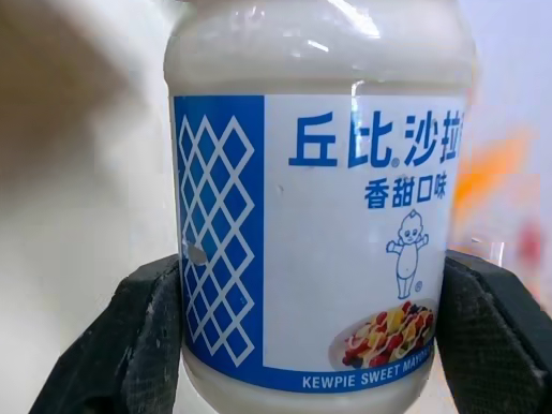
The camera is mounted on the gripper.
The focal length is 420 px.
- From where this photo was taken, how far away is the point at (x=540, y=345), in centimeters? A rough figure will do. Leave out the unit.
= 6
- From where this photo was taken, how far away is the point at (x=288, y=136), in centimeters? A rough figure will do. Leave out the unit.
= 6
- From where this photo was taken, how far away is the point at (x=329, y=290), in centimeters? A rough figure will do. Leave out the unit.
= 7
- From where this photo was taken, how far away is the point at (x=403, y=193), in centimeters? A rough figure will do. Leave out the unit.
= 7
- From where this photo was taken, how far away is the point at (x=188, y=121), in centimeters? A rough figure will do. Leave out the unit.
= 7
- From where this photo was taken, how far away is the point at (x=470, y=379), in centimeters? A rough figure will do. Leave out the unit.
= 8
